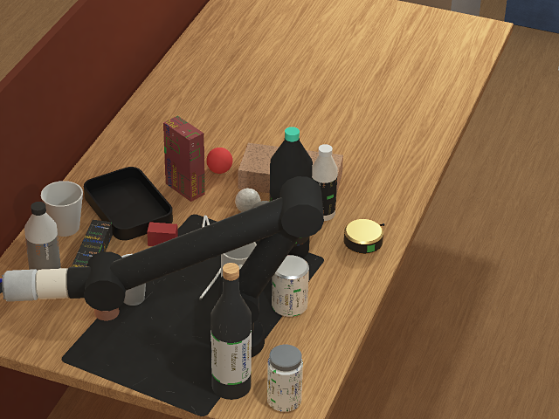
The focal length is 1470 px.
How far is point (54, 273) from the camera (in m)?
2.81
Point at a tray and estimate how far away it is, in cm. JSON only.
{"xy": [127, 202], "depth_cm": 329.0}
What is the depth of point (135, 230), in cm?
318.6
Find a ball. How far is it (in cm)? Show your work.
Pixel: (246, 199)
Edge pixels: (237, 206), (255, 191)
Size in the image = sqrt((255 - 237)^2 + (206 - 191)^2) = 23 px
Physical size ≈ 5.2 cm
Distance from the camera = focal length * physical size / size in the image = 1470 * 5.2 / 23 = 332.3 cm
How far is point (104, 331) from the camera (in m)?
2.96
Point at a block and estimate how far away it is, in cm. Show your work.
Pixel: (161, 233)
Edge pixels: (148, 233), (177, 233)
Size in the image = 177 - 148 = 29 px
Physical size ≈ 6.4 cm
Distance from the camera = focal length * physical size / size in the image = 1470 * 6.4 / 29 = 324.4 cm
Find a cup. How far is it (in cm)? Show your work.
Pixel: (64, 205)
Edge pixels: (62, 181), (62, 236)
Size in the image = 236 - 181 = 55 px
Physical size ≈ 12.0 cm
Distance from the camera = focal length * physical size / size in the image = 1470 * 12.0 / 55 = 320.7 cm
